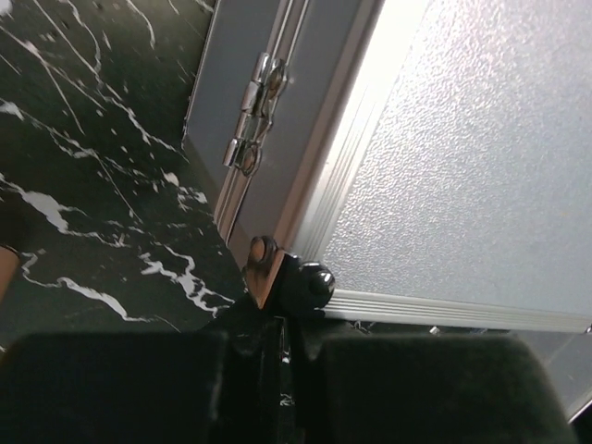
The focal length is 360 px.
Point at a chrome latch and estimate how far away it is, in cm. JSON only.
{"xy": [265, 85], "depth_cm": 10.3}
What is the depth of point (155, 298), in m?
0.25
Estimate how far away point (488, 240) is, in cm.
11.4
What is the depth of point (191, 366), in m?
0.03
